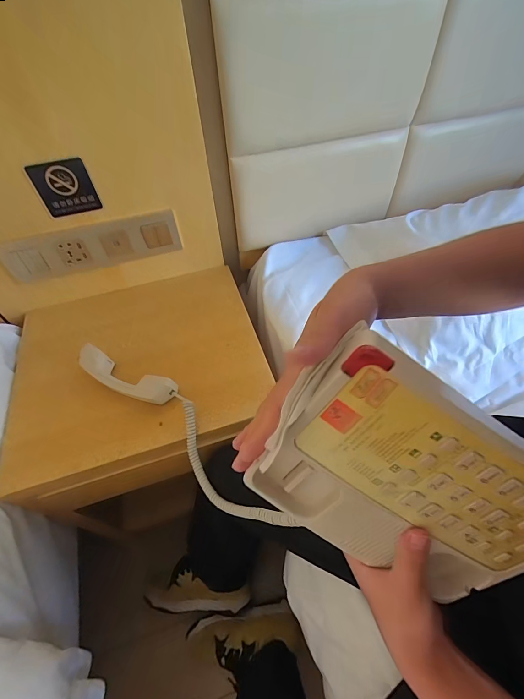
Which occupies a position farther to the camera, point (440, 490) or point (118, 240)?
point (118, 240)

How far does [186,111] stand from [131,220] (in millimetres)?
224

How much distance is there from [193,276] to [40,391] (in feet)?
1.352

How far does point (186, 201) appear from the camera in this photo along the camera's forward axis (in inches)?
28.50

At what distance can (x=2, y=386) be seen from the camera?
63.3 cm

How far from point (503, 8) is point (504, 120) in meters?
0.214

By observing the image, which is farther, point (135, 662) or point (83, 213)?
point (135, 662)

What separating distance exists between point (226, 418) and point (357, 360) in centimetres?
41.0

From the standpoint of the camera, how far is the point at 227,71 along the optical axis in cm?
57.4

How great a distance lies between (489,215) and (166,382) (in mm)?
762

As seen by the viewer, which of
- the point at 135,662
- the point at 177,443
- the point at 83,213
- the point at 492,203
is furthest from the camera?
the point at 135,662

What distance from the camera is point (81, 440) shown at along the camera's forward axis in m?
0.575

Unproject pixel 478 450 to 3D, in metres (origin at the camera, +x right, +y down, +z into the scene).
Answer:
(0.138, 0.064, 0.207)

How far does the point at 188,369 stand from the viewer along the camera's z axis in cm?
64.3

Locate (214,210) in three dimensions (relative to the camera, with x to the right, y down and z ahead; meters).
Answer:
(-0.109, -0.322, 0.751)

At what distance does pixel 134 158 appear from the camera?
0.659 meters

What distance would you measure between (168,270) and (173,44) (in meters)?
0.416

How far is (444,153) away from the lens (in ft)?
2.607

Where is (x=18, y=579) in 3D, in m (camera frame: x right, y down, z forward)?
(-0.385, 0.362, 0.514)

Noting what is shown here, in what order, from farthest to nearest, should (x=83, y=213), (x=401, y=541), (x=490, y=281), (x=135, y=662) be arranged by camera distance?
(x=135, y=662) > (x=83, y=213) > (x=490, y=281) > (x=401, y=541)

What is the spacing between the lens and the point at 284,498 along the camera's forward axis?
0.279m

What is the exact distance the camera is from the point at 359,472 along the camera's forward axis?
24.0cm

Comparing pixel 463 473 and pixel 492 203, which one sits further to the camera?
pixel 492 203
